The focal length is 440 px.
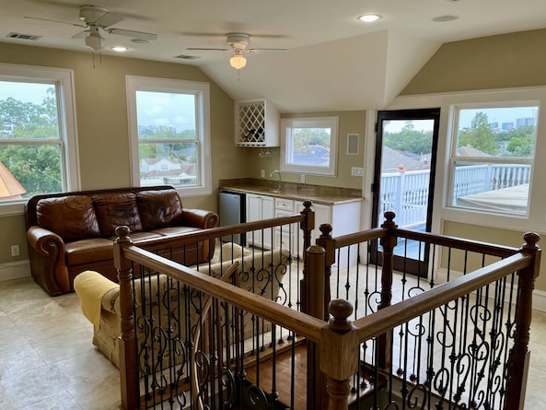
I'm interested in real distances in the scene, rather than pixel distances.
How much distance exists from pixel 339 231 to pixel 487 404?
10.8 feet

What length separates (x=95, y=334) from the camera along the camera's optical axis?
11.8 feet

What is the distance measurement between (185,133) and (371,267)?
3.42m

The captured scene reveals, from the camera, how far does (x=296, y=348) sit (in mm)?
3463

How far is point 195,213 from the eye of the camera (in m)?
6.01

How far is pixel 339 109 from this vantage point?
5960 mm

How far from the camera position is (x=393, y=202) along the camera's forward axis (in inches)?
226

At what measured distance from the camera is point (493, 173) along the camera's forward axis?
15.8 ft

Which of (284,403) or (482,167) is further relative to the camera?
(482,167)

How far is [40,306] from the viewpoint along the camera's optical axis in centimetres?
443

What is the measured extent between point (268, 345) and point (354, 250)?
107 inches

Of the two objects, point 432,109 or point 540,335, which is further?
point 432,109

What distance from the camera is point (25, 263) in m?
5.33

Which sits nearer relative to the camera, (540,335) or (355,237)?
(355,237)

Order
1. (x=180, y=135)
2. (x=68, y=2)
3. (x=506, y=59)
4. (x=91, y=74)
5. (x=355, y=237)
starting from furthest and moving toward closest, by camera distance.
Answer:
(x=180, y=135), (x=91, y=74), (x=506, y=59), (x=68, y=2), (x=355, y=237)

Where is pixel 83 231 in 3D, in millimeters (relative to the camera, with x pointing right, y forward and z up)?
(-2289, 5238, -323)

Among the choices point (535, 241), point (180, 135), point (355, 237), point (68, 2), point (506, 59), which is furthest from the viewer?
point (180, 135)

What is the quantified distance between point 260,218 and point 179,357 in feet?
10.7

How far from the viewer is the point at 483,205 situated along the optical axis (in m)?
4.91

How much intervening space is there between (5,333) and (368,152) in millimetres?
4480

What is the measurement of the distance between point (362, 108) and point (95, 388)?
438 centimetres

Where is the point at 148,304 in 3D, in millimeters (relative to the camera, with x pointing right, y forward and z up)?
(-839, 2935, -671)

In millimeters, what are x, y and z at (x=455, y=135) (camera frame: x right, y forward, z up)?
(2080, 5014, 788)
